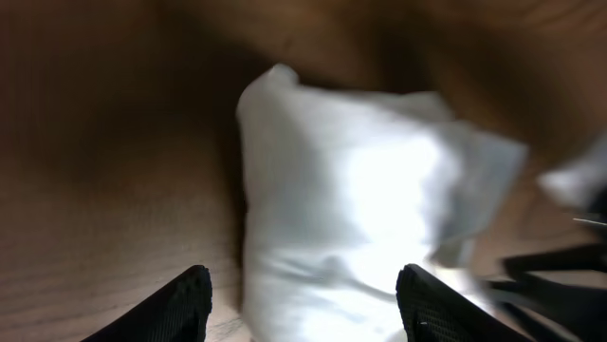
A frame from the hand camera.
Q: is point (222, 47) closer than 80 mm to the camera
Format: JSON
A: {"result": false}
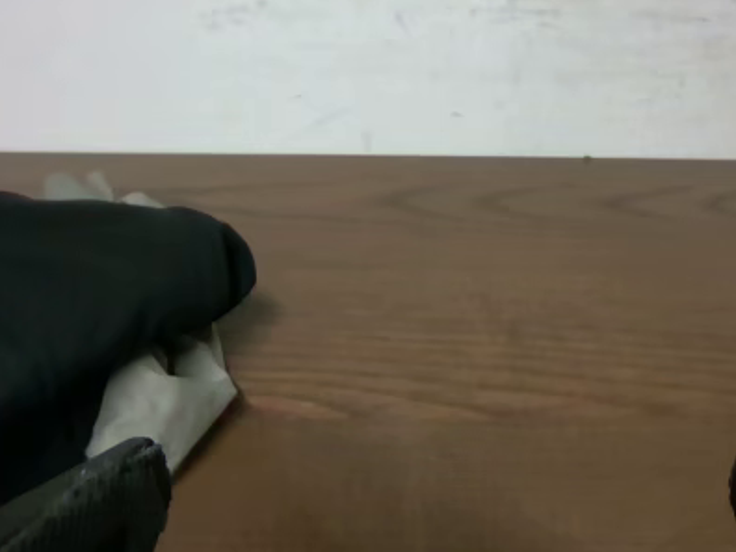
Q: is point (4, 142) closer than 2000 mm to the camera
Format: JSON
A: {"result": true}
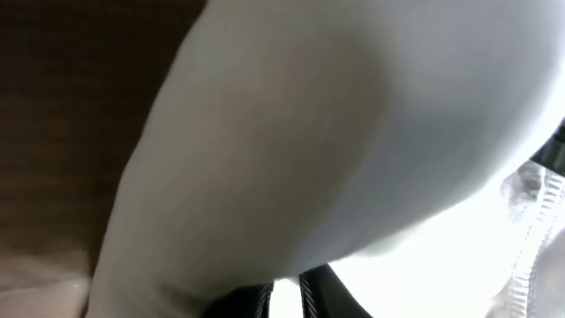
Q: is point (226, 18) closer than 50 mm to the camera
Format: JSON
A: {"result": false}
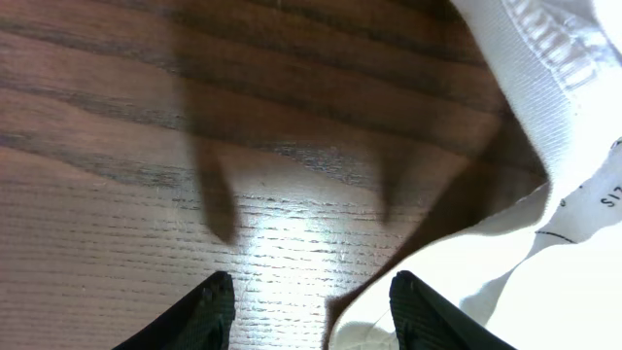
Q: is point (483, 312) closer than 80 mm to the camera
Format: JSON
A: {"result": false}
